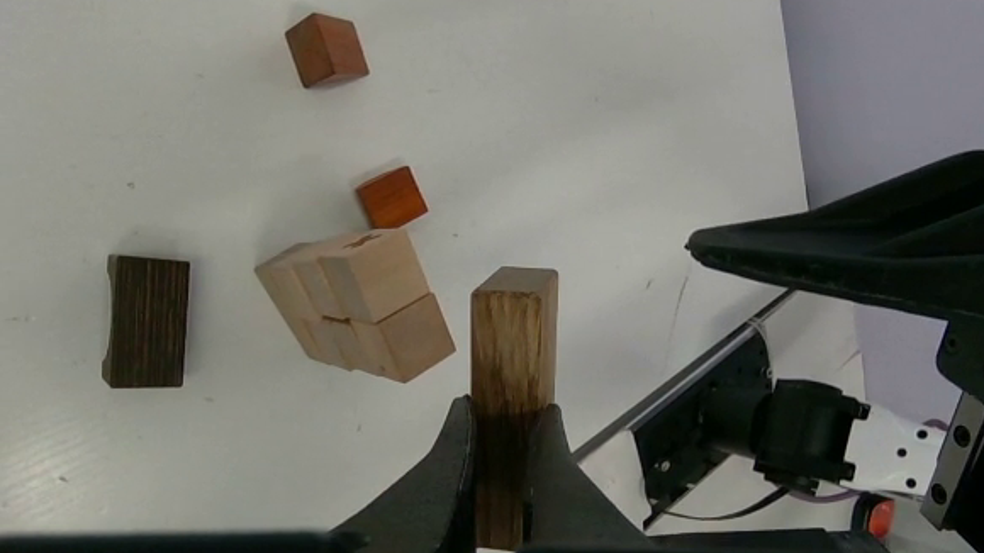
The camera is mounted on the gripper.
> what depth is the reddish-brown block at (324,43) at
Roughly is fine. Tell me briefly.
It's roughly 33 cm from the lens.
> What's the grasp width for the reddish-brown block at (324,43)? Roughly is fine. Tell me briefly.
Best guess: 4 cm.
> Longest visible extent of the dark brown block at (146,345)? Roughly is fine. Tell me briefly.
Estimated 6 cm.
> how far away is the dark brown block at (146,345) from the reddish-brown block at (324,43)
Roughly is fine. Tell me briefly.
Looks like 17 cm.
